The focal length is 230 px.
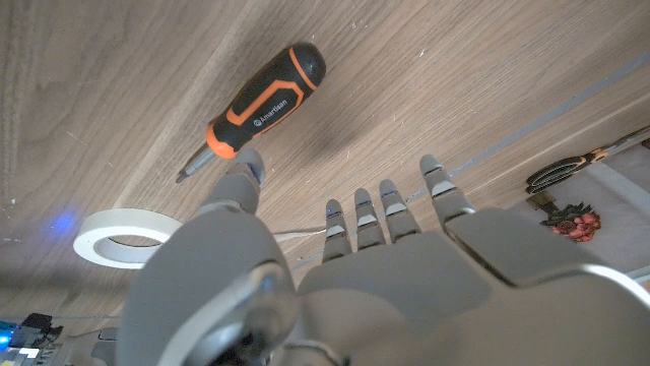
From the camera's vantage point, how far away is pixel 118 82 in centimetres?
17.6

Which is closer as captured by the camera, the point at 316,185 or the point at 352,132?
the point at 352,132

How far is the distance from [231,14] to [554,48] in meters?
0.318

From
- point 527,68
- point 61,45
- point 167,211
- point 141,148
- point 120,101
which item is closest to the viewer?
point 61,45

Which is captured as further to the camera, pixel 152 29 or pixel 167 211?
pixel 167 211

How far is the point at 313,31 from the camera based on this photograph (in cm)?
17.7

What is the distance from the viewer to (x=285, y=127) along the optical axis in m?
0.239

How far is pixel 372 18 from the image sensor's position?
7.06 inches

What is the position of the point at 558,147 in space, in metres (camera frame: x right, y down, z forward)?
(0.406, -0.064, 0.385)

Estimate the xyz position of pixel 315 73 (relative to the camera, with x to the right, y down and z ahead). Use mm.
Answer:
(-3, -79, 170)

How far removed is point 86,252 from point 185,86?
0.854 feet

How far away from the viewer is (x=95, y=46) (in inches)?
6.18

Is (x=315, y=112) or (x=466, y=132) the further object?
(x=466, y=132)

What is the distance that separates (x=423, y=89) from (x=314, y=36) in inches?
5.09

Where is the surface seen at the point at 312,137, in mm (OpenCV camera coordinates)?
(-9, -53, 258)

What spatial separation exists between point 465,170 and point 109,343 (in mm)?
620

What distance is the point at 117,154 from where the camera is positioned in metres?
0.221

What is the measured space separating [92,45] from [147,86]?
3.5cm

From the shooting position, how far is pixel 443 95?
0.250 metres

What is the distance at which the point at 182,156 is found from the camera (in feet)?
0.785

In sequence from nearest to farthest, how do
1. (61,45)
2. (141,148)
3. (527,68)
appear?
(61,45) < (141,148) < (527,68)

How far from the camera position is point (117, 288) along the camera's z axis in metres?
0.431

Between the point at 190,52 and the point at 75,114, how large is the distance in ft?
0.368
